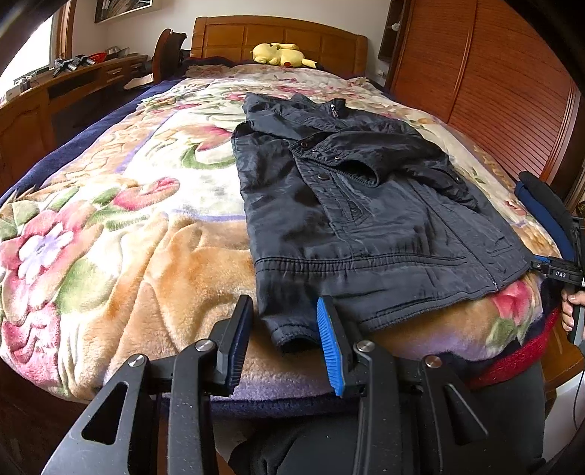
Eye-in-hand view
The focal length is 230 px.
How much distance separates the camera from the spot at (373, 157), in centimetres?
about 27.7 centimetres
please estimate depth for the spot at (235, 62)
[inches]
about 49.1 inches
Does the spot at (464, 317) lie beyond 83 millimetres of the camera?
yes
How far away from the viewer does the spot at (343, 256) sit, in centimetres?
about 14.4 centimetres
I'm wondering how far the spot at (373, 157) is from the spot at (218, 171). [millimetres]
about 202 millimetres
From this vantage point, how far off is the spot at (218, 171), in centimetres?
about 27.7 centimetres
